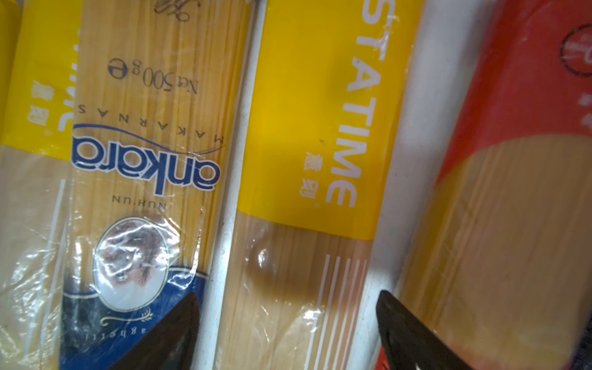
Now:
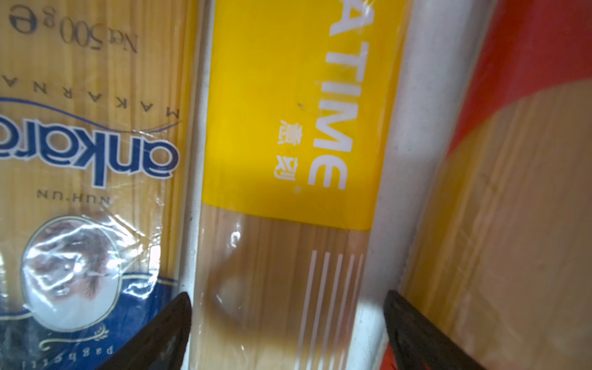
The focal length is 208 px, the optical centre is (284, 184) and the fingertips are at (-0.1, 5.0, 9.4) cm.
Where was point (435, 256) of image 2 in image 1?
[424, 263]
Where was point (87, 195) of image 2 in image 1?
[149, 201]
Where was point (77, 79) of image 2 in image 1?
[151, 112]
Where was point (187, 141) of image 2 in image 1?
[226, 161]
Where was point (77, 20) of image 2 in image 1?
[156, 70]
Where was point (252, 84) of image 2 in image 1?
[286, 123]
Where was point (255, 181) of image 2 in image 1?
[283, 197]
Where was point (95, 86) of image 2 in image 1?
[163, 118]
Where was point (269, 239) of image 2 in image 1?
[292, 243]
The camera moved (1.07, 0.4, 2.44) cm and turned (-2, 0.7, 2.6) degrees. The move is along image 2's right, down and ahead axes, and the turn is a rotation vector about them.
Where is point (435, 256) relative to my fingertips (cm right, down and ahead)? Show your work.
Same point in image 1: (424, 263)
Lens distortion: small
With the camera's turn undone = (424, 263) rotated by (2, -0.7, -2.6) degrees = (422, 248)
Disparity in x = 422 - 435 = -13 px
Pixels from centre = 422 - 284 = 138 px
Depth = (focal length * move right - pixels from centre * move ahead) / disparity = (208 * 1.07 - 138 * 2.44) / (-13) = (222.56 - 336.72) / (-13) = -114.16 / (-13) = 8.8 cm
Right of the camera = (x - centre x) * depth / focal length = (435 - 284) * 8.8 / 208 = 6.4 cm
Down from the camera = (y - centre y) * depth / focal length = (256 - 184) * 8.8 / 208 = 3.0 cm
From the fingertips = (right, down, depth) - fingertips = (6.4, 3.0, 8.8) - (-0.1, 5.0, 9.4) = (6.5, -2.0, -0.6) cm
Would closing now pinch that exact spot? no
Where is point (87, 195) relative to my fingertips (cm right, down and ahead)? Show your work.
Same point in image 1: (149, 201)
Lens distortion: small
With the camera's turn undone = (149, 201) rotated by (2, -0.7, -2.6) degrees = (146, 200)
Disparity in x = 146 - 87 = 59 px
Pixels from centre = 146 - 284 = -138 px
Depth = (focal length * move right - pixels from centre * move ahead) / disparity = (208 * 1.07 - (-138) * 2.44) / 59 = (222.56 - (-336.72)) / 59 = 559.28 / 59 = 9.5 cm
Right of the camera = (x - centre x) * depth / focal length = (87 - 284) * 9.5 / 208 = -9.0 cm
Down from the camera = (y - centre y) * depth / focal length = (195 - 184) * 9.5 / 208 = 0.5 cm
From the fingertips = (right, down, depth) - fingertips = (-9.0, 0.5, 9.5) - (-0.1, 5.0, 9.4) = (-8.9, -4.5, 0.1) cm
Would closing now pinch that exact spot? no
